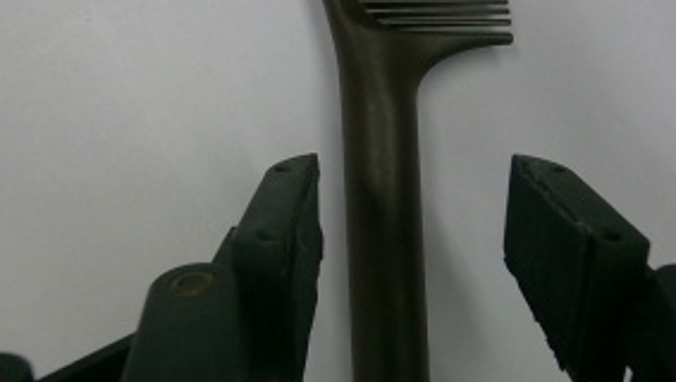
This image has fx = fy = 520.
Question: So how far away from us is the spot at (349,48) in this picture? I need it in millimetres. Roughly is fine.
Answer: 128 mm

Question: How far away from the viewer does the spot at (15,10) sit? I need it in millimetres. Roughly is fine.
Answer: 135 mm

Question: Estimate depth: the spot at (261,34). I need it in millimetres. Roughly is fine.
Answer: 135 mm

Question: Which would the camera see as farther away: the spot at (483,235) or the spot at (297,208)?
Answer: the spot at (483,235)

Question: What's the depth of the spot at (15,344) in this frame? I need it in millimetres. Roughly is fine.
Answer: 139 mm

